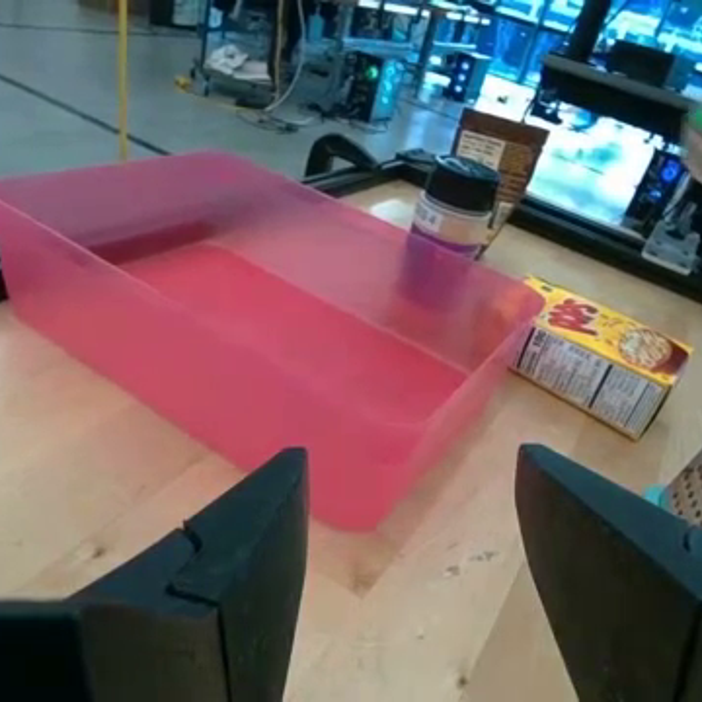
**Question:** If this photo were printed mirror-reversed across a two-page spread, which page would the pink tray located at 231,291 be on, left or right?
**Answer:** right

**Question:** If the image were rotated a full 360 degrees, which side would the pink tray located at 231,291 be on, left or right?
**Answer:** left

